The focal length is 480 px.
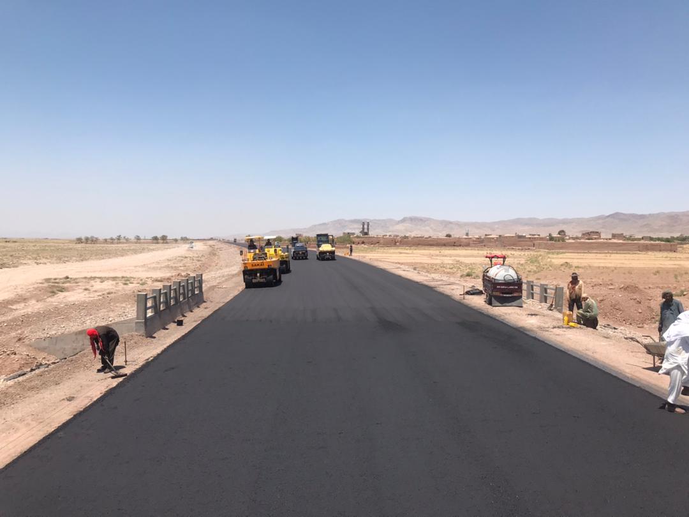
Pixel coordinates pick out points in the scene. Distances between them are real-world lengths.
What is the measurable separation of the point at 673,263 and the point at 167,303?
2378 inches

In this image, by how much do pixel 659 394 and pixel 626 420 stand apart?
2028 mm

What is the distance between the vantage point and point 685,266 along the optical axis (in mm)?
52969

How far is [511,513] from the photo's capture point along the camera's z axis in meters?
5.05

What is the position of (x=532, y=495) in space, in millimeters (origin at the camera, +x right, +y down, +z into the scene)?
(2095, 2643, 5402)

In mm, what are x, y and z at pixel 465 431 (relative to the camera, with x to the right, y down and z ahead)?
(1810, 2584, 7254)

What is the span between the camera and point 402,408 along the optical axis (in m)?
8.20

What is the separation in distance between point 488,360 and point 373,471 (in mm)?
6361

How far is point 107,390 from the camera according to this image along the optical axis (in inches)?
376

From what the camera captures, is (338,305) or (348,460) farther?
(338,305)

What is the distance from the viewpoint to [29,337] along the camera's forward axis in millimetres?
17859

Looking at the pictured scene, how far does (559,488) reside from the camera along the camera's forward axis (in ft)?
18.2

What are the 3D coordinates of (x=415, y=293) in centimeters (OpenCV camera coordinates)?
(378, 185, 2572)

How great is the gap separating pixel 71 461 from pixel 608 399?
342 inches

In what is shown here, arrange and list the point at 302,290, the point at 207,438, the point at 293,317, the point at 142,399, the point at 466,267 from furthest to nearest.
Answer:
the point at 466,267 > the point at 302,290 > the point at 293,317 > the point at 142,399 > the point at 207,438

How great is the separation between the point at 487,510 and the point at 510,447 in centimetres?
174

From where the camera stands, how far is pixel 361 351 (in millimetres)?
12430

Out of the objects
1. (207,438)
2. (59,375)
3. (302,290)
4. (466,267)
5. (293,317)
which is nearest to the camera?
(207,438)

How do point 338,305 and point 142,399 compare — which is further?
point 338,305

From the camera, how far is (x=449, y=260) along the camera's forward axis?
6712 cm

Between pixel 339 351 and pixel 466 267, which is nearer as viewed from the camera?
pixel 339 351

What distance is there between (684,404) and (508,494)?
5.10m

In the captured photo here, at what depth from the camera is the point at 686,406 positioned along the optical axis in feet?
27.3
